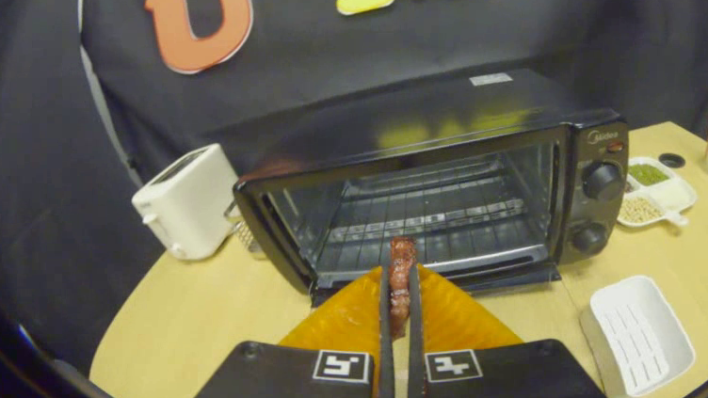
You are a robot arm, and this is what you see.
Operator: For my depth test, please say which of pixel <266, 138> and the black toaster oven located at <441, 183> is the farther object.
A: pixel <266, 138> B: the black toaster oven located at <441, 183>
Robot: A: pixel <266, 138>
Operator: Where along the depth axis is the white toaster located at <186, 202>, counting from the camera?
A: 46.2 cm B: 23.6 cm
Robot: A: 46.2 cm
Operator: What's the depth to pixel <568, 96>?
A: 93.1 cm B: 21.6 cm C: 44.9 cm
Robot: B: 21.6 cm
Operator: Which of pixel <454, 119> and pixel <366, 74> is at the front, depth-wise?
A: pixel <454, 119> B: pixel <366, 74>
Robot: A: pixel <454, 119>
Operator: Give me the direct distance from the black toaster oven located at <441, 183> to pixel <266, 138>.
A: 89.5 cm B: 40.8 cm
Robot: B: 40.8 cm
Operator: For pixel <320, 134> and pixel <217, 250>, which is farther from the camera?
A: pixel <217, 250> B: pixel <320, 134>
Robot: A: pixel <217, 250>
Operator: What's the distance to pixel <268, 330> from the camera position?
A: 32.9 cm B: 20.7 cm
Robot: A: 32.9 cm
